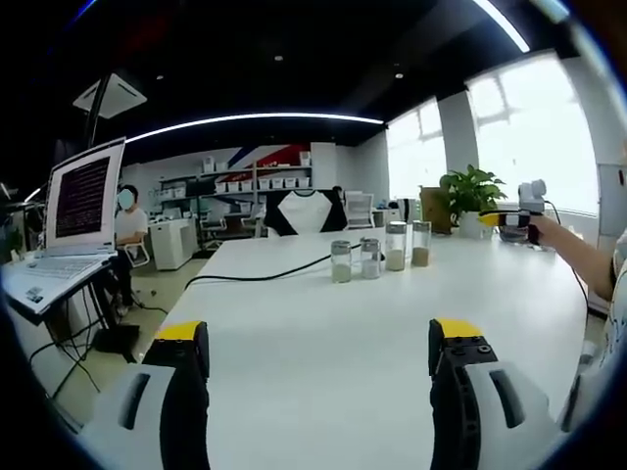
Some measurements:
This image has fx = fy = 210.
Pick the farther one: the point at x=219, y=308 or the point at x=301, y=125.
The point at x=301, y=125.
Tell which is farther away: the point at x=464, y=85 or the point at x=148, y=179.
The point at x=148, y=179.
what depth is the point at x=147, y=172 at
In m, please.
About 4.07 metres.
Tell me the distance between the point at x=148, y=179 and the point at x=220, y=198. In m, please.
About 2.42 metres.
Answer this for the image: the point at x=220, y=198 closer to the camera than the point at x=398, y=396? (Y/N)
N.
